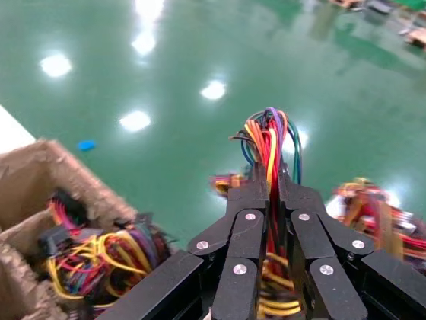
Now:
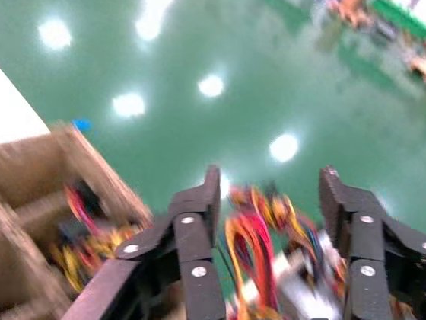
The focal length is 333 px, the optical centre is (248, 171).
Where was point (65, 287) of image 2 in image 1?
[54, 296]
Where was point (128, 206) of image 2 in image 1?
[112, 210]
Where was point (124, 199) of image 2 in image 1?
[107, 203]
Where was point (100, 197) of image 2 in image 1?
[83, 203]
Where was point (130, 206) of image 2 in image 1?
[114, 209]
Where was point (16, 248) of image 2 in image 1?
[4, 265]
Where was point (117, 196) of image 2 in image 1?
[101, 201]
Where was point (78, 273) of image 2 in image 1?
[64, 284]
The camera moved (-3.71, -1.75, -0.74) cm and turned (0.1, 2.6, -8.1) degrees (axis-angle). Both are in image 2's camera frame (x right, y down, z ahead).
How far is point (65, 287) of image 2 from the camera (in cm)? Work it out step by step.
In image 1: (54, 296)
Lens distortion: small
With the camera's turn undone = (54, 296) rotated by (-0.1, -2.6, 8.1) degrees = (17, 270)
Parallax in x = 17 − 65 = -48 px
Pixels from centre = 17 − 248 = -231 px
Depth = (focal length × move right − pixels from centre × move ahead) ÷ parallax = (333 × (-3.71) − (-231) × (-0.74)) ÷ (-48) = (-1235.43 − 170.94) ÷ (-48) = -1406.37 ÷ (-48) = 29.3 cm
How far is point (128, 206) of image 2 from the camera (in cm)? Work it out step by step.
In image 1: (112, 210)
Lens distortion: small
With the camera's turn undone = (112, 210) rotated by (-0.1, -2.6, 8.1) degrees = (90, 190)
Parallax in x = 90 − 128 = -38 px
Pixels from centre = 90 − 248 = -158 px
Depth = (focal length × move right − pixels from centre × move ahead) ÷ parallax = (333 × (-3.71) − (-158) × (-0.74)) ÷ (-38) = (-1235.43 − 116.92) ÷ (-38) = -1352.35 ÷ (-38) = 35.6 cm
